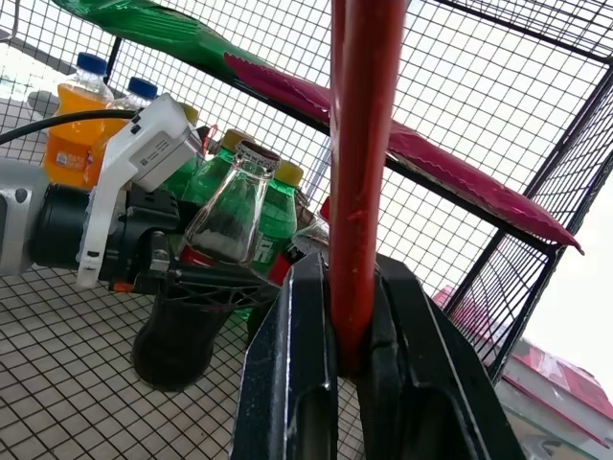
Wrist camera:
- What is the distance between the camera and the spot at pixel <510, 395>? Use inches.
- 17.7 in
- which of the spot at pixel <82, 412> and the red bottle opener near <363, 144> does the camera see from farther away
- The spot at pixel <82, 412>
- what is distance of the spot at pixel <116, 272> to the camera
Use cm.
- 21.7 cm
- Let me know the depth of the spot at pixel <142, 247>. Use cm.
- 22.2 cm
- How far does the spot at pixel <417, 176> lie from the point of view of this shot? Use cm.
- 15.4 cm
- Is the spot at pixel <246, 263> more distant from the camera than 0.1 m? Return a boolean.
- True
